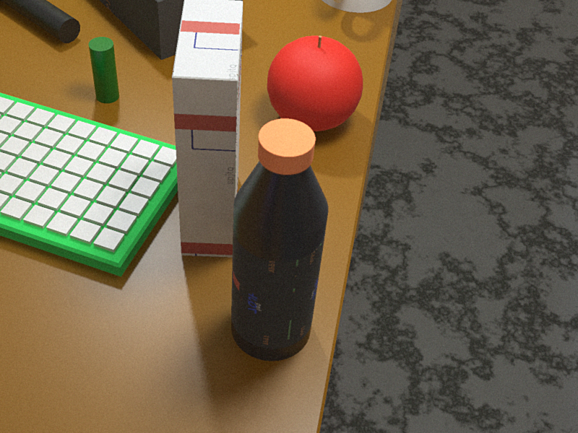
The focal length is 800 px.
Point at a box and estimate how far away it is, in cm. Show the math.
Pixel: (207, 123)
Edge pixels: (175, 127), (239, 129)
Apparent size = √((239 - 175)² + (129 - 127)²) = 64 px
Real size ≈ 4.0 cm
Distance = focal length × real size / apparent size = 800 × 4.0 / 64 = 50.0 cm
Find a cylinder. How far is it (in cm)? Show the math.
Pixel: (104, 69)
Edge pixels: (100, 36), (108, 103)
Apparent size = √((108 - 100)² + (103 - 36)²) = 67 px
Real size ≈ 5.9 cm
Distance = focal length × real size / apparent size = 800 × 5.9 / 67 = 70.4 cm
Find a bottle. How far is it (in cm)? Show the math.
Pixel: (277, 245)
Edge pixels: (232, 238), (323, 241)
Apparent size = √((323 - 232)² + (241 - 238)²) = 91 px
Real size ≈ 5.3 cm
Distance = focal length × real size / apparent size = 800 × 5.3 / 91 = 46.6 cm
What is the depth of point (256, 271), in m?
0.469
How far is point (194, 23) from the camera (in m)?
0.508
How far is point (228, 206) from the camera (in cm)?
55.2
